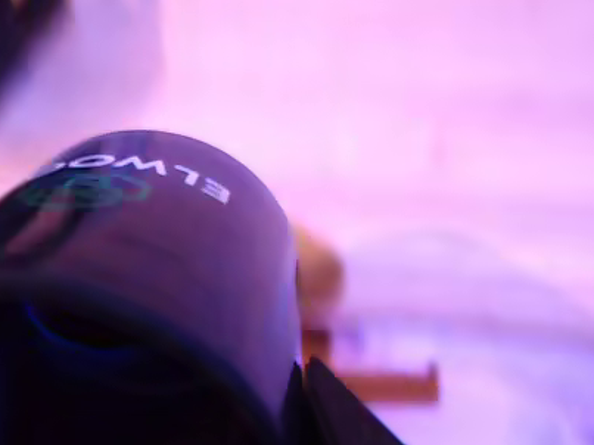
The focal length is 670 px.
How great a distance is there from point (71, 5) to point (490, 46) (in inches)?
6.60

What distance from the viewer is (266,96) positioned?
260mm

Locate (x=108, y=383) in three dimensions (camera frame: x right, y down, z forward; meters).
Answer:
(-0.046, 0.040, 0.162)

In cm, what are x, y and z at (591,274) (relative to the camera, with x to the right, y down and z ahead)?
(10.1, 1.8, 23.6)

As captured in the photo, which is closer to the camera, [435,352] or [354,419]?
[354,419]

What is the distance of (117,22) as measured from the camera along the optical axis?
27.2cm

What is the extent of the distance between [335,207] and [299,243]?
0.02 meters

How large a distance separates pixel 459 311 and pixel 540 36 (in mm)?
108

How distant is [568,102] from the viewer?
0.25 metres

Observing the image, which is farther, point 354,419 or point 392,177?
point 392,177

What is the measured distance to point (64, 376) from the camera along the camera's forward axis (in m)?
0.16

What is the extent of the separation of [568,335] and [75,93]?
0.675 feet

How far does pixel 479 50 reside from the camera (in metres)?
0.26

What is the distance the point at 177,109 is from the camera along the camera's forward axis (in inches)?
10.27

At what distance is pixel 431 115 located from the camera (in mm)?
253

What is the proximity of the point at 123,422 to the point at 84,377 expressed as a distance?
0.046 feet

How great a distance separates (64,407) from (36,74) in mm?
163

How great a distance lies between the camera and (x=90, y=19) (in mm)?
274

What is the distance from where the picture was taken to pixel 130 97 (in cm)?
26.4

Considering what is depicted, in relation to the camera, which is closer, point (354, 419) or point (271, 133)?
point (354, 419)

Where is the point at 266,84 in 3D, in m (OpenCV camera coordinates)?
(-0.012, -0.054, 0.261)
